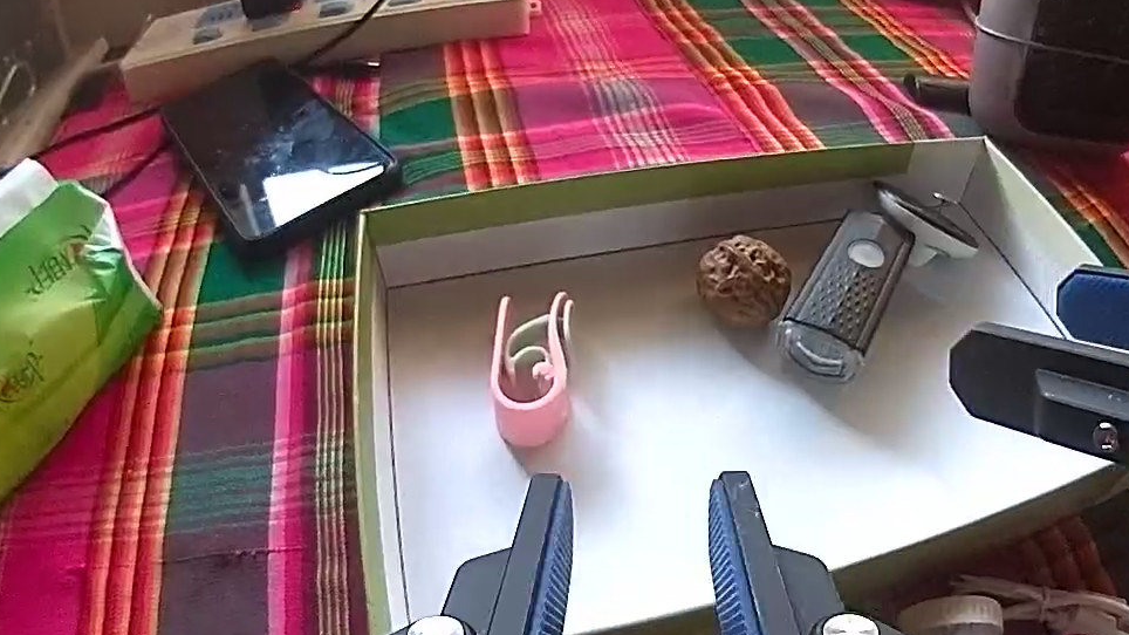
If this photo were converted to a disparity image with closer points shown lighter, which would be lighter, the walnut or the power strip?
the walnut
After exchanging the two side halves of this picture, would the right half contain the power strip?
yes
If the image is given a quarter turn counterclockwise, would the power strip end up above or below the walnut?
below
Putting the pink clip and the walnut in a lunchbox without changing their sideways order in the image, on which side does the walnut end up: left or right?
right
